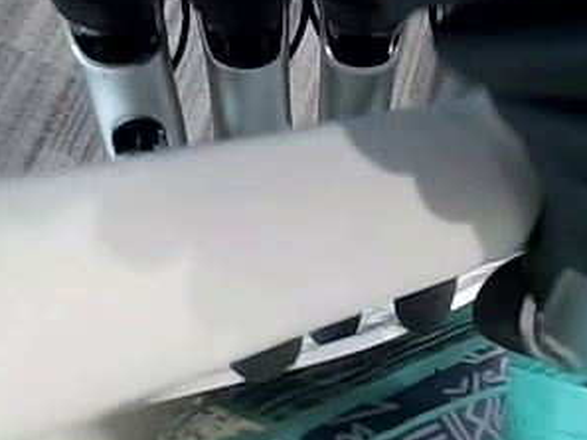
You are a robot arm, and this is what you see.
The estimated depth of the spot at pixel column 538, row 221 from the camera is 9.0 centimeters.
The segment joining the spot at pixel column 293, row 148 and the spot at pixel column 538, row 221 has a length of 3.9 centimeters.
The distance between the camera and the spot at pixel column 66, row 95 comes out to 66.9 centimeters.
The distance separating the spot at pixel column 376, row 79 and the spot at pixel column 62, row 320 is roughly 8.2 centimeters.
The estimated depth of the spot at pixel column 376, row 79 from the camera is 12.6 centimeters.
